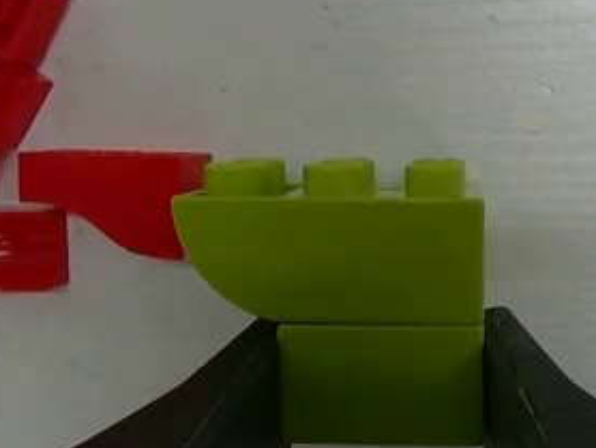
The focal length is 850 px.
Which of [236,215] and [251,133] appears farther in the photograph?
[251,133]

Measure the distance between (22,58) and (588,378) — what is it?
124 mm

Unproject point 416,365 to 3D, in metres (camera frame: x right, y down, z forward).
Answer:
(0.018, 0.022, 0.129)

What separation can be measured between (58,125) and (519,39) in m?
0.09

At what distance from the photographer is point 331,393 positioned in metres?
0.13

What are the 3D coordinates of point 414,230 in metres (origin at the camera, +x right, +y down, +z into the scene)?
(0.018, 0.001, 0.125)

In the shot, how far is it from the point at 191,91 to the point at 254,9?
0.066 ft

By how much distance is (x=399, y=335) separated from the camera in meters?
0.13

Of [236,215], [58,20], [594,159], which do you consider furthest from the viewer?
[58,20]

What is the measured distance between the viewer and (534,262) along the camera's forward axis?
15.7 cm

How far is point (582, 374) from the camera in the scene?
15.7 centimetres

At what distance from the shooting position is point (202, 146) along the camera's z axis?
17.0 cm

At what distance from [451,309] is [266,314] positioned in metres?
0.03

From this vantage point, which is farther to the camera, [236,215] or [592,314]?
[592,314]

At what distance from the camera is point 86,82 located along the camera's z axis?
0.17 metres

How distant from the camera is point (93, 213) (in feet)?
0.54

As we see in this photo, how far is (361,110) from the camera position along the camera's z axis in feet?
0.53

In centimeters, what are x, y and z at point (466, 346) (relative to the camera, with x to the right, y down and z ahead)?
(2.6, 1.9, 12.7)

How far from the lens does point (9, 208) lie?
0.17m

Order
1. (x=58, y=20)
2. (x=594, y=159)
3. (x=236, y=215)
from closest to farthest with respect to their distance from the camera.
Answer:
1. (x=236, y=215)
2. (x=594, y=159)
3. (x=58, y=20)
